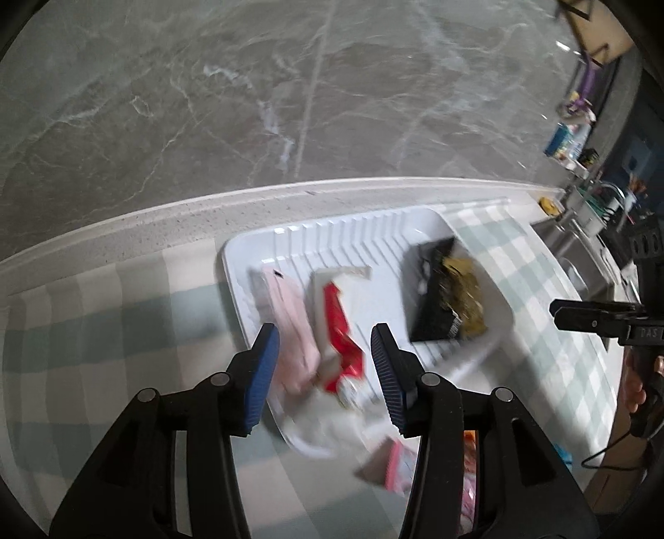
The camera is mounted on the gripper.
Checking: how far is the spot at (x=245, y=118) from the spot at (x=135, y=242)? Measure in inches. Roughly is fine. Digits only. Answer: 7
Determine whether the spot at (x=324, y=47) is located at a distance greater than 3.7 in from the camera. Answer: yes
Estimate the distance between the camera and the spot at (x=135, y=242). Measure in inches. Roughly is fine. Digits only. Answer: 8
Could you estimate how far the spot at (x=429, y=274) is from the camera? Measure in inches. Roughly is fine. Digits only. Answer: 11
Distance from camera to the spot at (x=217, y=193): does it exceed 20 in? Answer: no
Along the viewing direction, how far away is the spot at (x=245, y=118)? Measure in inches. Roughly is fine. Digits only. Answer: 7
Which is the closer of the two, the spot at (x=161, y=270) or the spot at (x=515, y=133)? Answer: spot at (x=161, y=270)
